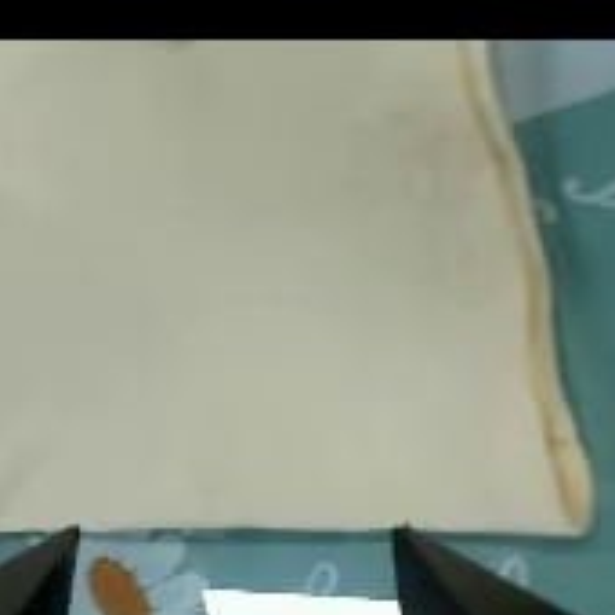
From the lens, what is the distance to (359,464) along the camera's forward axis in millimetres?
259

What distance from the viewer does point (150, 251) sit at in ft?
0.934

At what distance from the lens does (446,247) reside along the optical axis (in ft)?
0.727

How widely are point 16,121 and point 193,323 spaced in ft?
0.335

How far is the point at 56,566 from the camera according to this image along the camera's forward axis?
163 mm

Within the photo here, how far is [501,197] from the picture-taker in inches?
8.25

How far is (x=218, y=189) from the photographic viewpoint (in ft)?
0.852

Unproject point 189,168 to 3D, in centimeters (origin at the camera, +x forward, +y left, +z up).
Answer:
(26.3, 3.7, 4.4)

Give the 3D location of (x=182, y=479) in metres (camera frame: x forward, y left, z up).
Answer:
(0.311, 0.048, -0.066)

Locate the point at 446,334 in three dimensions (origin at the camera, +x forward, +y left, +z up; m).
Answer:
(0.229, -0.037, -0.008)

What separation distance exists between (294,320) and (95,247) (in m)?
0.088

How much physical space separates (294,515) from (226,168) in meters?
0.119

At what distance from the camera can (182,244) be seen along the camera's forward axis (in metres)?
0.275

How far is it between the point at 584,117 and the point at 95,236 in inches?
6.77

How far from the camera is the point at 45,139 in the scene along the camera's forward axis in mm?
297

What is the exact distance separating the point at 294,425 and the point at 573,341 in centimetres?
9.6

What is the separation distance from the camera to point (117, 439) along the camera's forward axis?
0.327m

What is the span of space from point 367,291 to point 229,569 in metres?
0.136

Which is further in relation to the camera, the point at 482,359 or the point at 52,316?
the point at 52,316

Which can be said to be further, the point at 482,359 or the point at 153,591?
the point at 153,591
